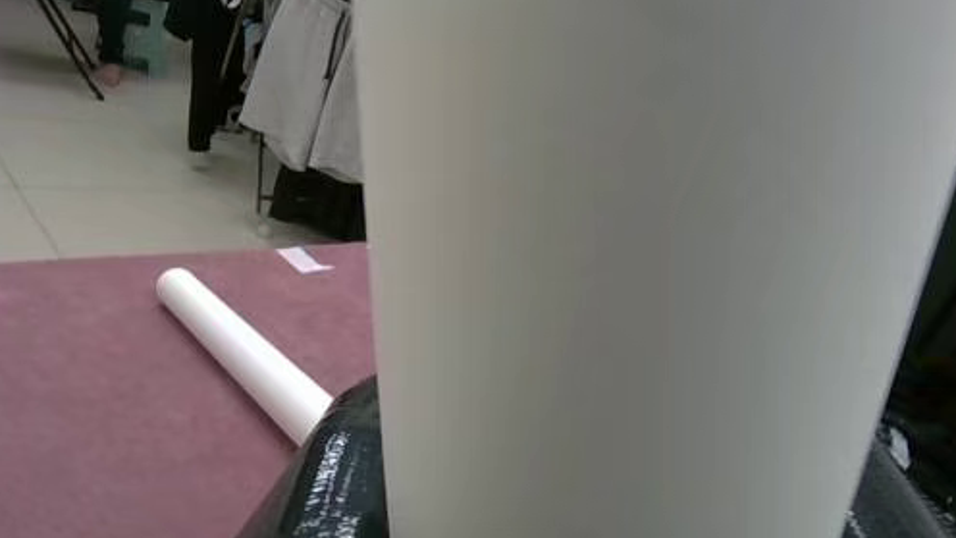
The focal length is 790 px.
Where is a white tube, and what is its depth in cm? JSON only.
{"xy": [282, 388], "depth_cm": 43.5}
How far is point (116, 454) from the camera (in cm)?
38.8
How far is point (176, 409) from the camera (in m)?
0.430
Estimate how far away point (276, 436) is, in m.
0.432
